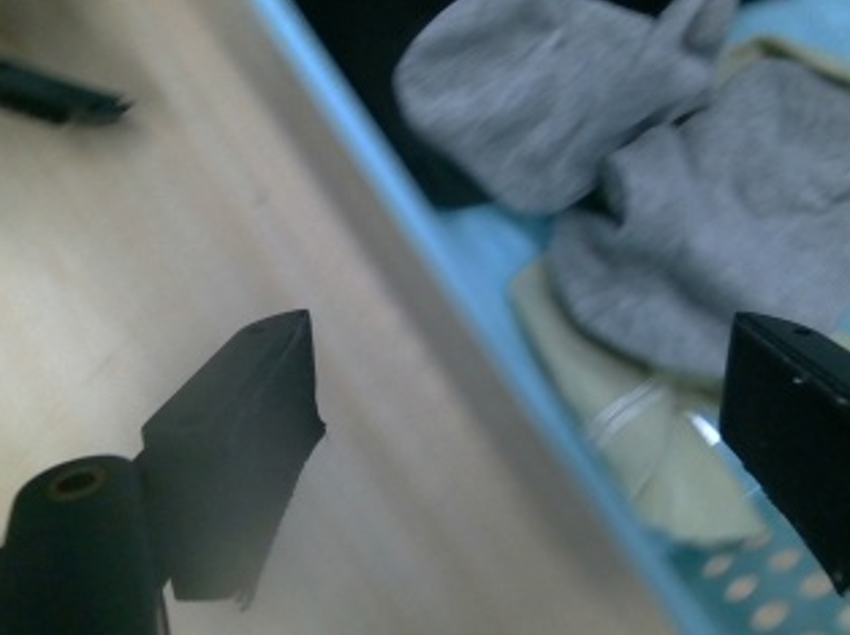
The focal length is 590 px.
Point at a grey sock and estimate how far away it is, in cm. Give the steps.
Position in the image: (541, 71)
Edge pixels: (400, 97), (704, 97)
Span in the image = 704 − 400 = 304 px
Physical span ≈ 10.6 cm
Distance = focal length × physical span ÷ span in the image = 590 × 10.6 ÷ 304 = 20.6 cm
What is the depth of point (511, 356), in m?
0.131
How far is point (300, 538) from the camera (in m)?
0.211
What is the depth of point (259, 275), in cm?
21.8
